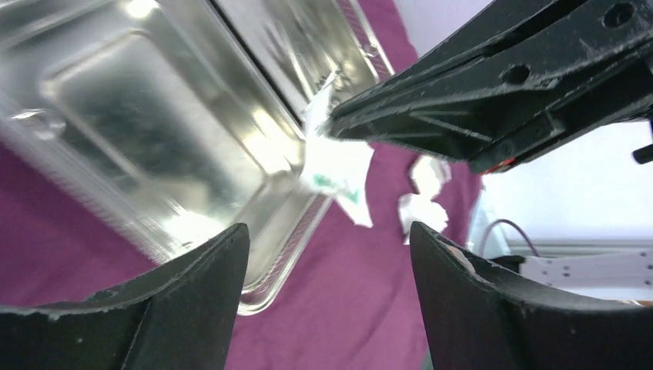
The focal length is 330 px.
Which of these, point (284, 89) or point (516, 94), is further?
point (284, 89)

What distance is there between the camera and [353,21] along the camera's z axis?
40.9 cm

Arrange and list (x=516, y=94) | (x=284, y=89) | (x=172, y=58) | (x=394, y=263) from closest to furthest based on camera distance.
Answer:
(x=516, y=94), (x=172, y=58), (x=284, y=89), (x=394, y=263)

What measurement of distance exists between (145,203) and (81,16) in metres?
0.15

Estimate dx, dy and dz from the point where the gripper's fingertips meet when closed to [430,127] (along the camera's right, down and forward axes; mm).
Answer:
(52, -48, 19)

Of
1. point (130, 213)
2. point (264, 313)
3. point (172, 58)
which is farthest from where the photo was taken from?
point (264, 313)

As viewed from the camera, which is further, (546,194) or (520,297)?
(546,194)

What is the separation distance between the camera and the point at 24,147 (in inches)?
6.57

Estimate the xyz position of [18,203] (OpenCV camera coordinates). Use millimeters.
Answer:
(-198, 11, 209)

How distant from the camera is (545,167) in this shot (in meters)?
0.73

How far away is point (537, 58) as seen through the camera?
0.13 metres

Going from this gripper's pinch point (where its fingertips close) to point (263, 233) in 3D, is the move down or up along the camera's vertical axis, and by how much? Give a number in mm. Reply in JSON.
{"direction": "down", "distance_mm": 30}

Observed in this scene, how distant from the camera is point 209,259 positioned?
3.90 inches

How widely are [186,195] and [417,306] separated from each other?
413 mm

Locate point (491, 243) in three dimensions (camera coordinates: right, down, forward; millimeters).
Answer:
(378, 135, 783)

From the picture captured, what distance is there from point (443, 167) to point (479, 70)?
0.53 meters

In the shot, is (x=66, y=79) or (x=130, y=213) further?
(x=66, y=79)

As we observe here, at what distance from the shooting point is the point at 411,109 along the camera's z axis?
148 mm

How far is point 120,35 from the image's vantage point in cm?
25.9

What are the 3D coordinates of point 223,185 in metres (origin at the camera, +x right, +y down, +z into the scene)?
(-0.102, -0.001, 0.314)

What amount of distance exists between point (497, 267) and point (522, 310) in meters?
0.04

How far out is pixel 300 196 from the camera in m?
0.37

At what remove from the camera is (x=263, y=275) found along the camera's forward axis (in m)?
0.27

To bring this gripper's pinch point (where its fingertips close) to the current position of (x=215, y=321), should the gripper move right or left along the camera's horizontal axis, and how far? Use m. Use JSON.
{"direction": "left", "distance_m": 0.034}

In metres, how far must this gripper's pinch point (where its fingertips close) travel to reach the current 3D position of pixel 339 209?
0.28

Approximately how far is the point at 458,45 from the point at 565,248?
33.02 inches

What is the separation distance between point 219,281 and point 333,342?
0.33 meters
